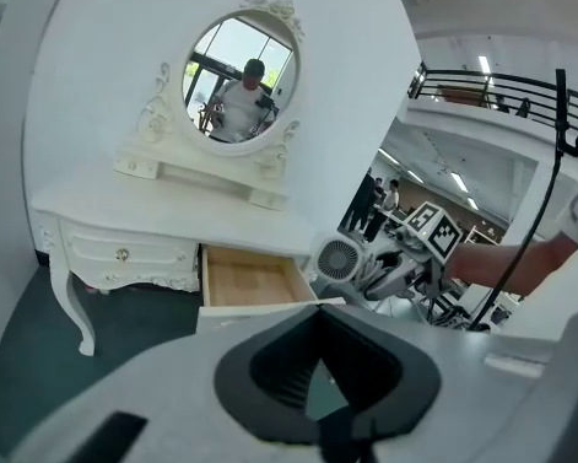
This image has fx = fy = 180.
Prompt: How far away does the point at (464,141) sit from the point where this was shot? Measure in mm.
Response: 1967

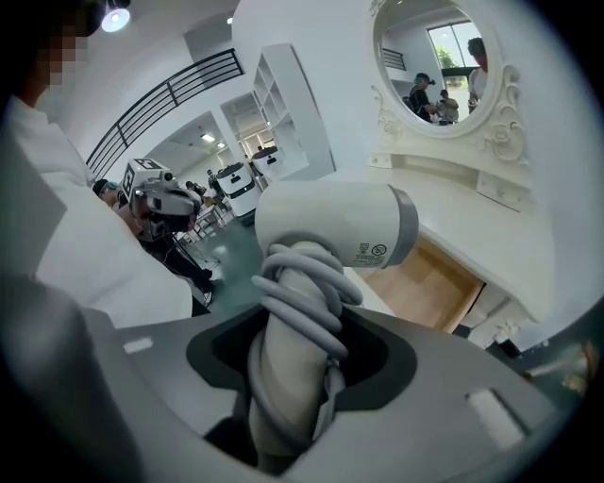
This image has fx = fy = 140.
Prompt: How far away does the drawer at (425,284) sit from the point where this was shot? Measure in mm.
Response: 307

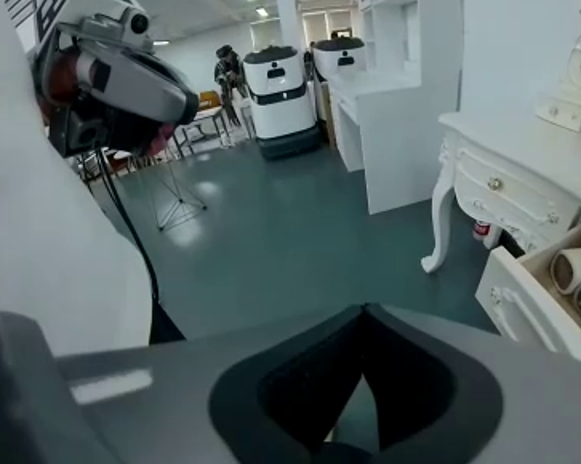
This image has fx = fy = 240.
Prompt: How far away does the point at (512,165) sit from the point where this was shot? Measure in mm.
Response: 361

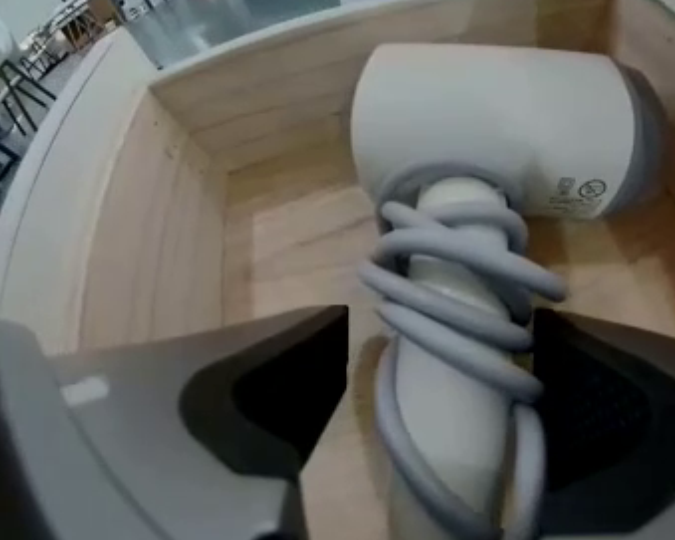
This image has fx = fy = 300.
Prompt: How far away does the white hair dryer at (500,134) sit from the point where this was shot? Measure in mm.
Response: 84

